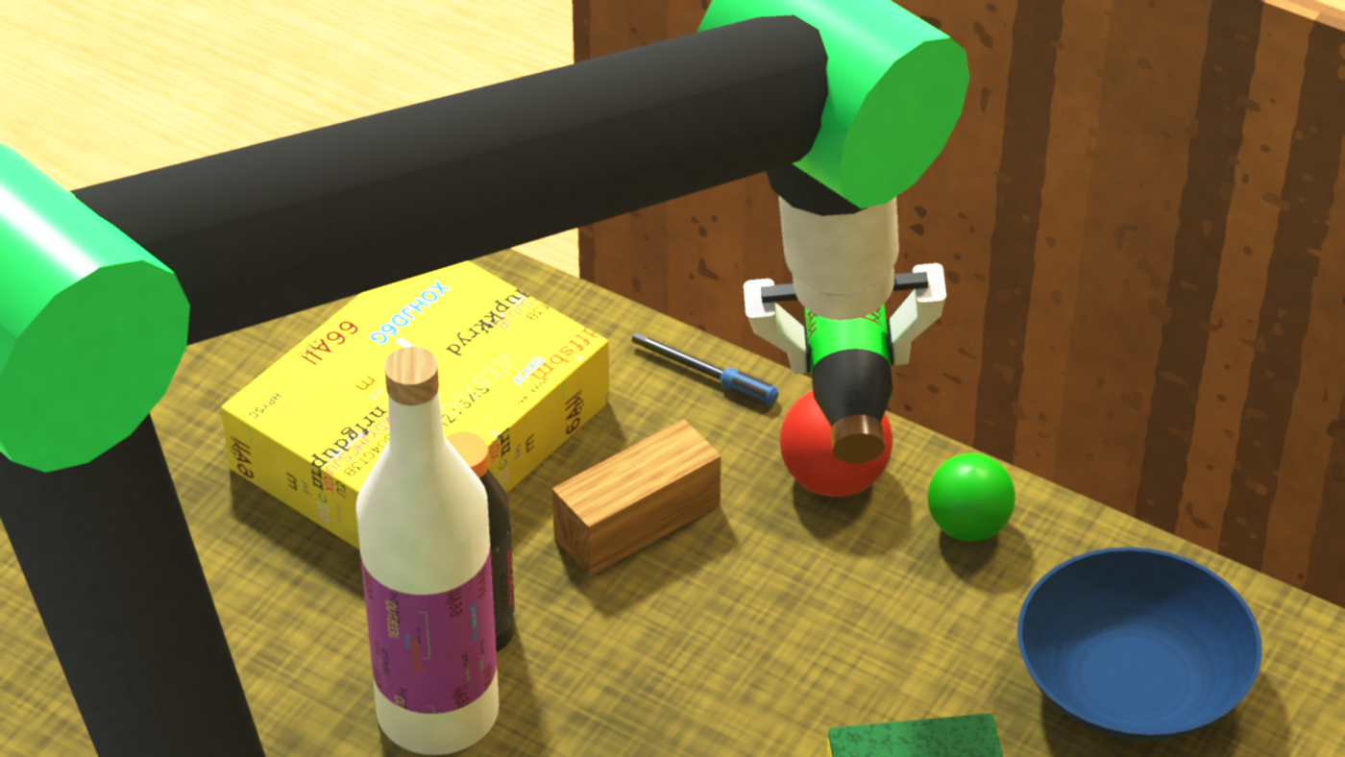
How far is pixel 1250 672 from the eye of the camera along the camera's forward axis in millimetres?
2019

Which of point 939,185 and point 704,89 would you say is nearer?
point 704,89

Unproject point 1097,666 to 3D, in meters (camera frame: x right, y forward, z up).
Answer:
(0.266, 2.064, -0.180)

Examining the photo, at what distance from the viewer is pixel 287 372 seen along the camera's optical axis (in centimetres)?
216.6

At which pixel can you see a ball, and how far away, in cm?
(971, 497), 210.3 cm

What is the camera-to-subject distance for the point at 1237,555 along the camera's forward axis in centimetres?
265.6

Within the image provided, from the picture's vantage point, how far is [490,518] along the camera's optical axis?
6.536 ft

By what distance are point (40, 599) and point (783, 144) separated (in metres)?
0.442

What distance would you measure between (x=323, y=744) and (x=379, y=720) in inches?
1.48

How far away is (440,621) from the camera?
76.02 inches

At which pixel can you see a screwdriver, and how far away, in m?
(725, 377), 2.228 m

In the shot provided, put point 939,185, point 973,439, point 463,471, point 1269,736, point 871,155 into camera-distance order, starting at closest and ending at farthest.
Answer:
point 871,155, point 463,471, point 1269,736, point 939,185, point 973,439

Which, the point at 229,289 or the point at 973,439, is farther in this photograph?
the point at 973,439

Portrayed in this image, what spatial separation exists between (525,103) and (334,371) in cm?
65.1

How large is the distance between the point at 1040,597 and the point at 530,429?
1.154 ft

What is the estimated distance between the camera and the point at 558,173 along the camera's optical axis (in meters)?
1.544

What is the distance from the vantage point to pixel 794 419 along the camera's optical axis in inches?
84.26

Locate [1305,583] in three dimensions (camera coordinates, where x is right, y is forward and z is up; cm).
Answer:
(50.5, 263.4, -16.4)

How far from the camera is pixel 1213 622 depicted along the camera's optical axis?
81.42 inches
